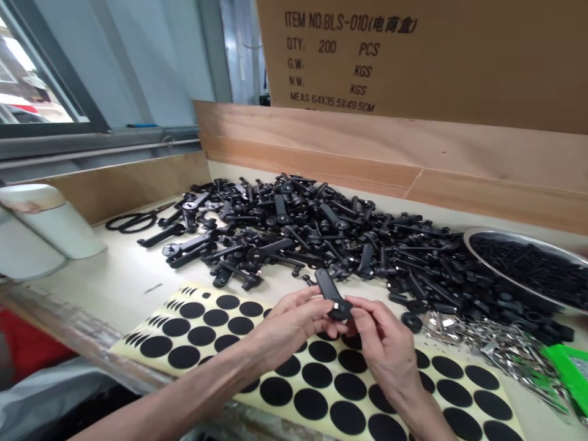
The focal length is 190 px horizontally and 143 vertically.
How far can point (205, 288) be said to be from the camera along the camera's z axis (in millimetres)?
352

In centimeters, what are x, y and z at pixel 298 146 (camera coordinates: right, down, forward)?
(1.4, -28.5, 55.4)

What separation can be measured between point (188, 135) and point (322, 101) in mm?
503

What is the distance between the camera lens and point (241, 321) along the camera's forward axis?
303 millimetres

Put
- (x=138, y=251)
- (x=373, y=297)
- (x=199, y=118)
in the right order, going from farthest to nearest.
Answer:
(x=199, y=118) → (x=138, y=251) → (x=373, y=297)

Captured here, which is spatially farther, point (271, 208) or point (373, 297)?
point (271, 208)

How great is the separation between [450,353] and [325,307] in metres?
0.24

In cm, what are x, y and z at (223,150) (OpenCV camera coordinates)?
(-23.6, -31.4, 65.6)

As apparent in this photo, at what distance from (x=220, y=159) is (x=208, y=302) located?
606mm

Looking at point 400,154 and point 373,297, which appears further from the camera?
point 400,154

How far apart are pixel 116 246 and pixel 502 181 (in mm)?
888

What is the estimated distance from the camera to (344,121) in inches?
18.19

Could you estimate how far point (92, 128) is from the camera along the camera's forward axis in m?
0.51

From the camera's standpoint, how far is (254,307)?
1.053ft

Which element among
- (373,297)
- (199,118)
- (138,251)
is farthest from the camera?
(199,118)

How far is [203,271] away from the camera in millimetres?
399

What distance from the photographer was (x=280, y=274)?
39.9 centimetres

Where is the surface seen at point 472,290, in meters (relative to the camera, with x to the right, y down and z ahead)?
(0.337, 0.175, 0.347)

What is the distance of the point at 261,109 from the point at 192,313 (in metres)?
0.63

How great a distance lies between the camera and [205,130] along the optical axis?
2.087 feet

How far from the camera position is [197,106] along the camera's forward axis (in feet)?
1.96

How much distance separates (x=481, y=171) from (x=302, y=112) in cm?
46.2
